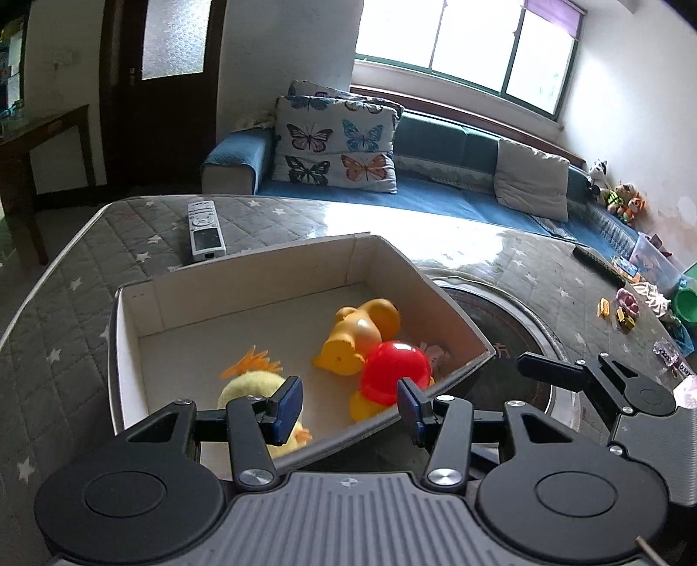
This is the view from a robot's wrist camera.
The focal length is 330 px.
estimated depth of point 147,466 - 57 millimetres.
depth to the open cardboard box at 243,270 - 301 millimetres.
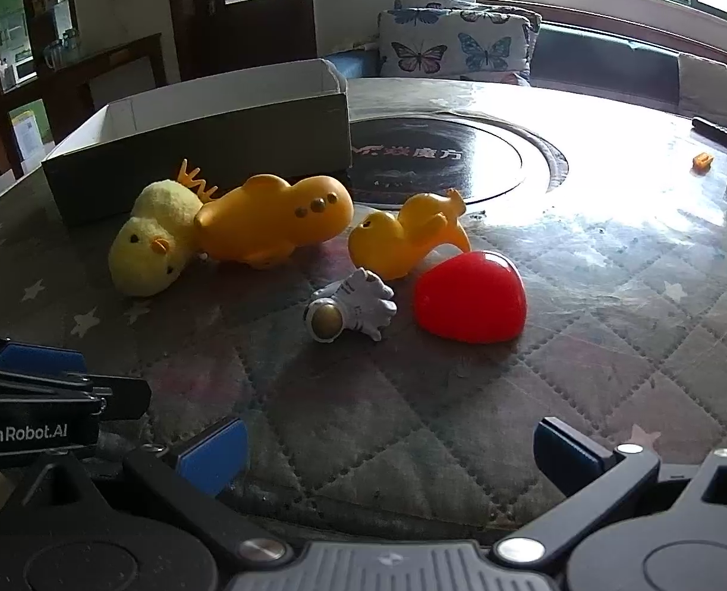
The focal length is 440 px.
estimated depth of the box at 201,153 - 335 millimetres.
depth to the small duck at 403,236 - 243 millimetres.
